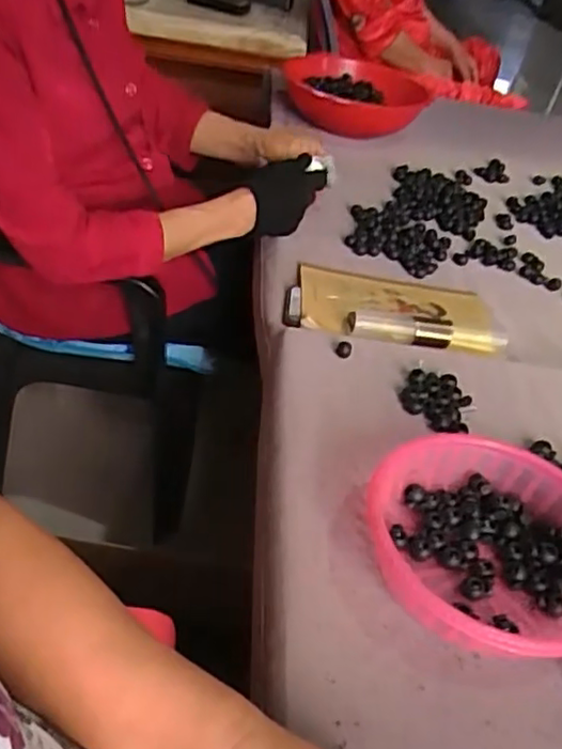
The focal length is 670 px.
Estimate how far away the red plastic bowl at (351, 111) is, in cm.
108.5
